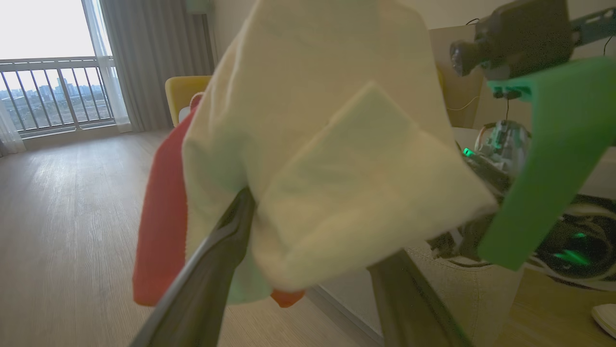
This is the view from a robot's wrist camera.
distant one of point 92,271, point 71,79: point 71,79
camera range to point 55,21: 7 feet
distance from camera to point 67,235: 3 feet
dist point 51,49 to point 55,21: 1 foot
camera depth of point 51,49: 7 feet
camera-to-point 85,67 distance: 8 feet
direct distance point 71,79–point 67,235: 8 feet
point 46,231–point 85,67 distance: 8 feet
